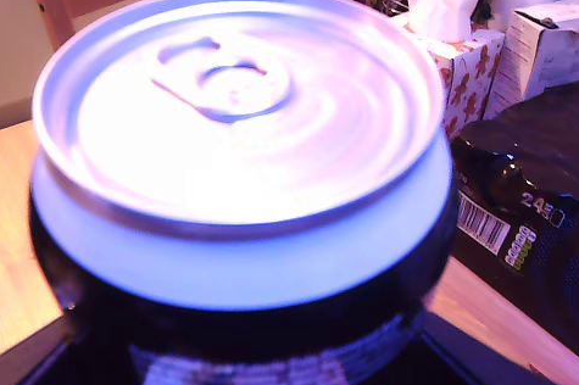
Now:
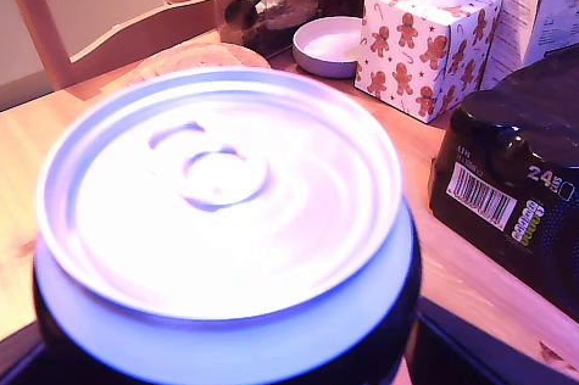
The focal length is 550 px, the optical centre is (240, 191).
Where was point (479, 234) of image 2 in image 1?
[475, 258]
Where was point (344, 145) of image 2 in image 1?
moved
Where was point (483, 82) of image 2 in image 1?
[485, 114]
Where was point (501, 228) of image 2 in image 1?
[495, 252]
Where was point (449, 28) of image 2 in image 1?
[452, 61]
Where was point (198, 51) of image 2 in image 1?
hidden
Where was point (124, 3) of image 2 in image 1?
hidden
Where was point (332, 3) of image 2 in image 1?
hidden
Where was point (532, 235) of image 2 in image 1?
[524, 260]
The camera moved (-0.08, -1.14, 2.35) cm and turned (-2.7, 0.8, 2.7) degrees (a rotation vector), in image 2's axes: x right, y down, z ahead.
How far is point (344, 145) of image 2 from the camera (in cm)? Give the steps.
In image 1: it moved, so can't triangulate
Estimated depth ≈ 9.4 cm
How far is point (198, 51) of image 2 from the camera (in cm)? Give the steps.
In image 1: hidden, so can't triangulate
Estimated depth ≈ 70.9 cm
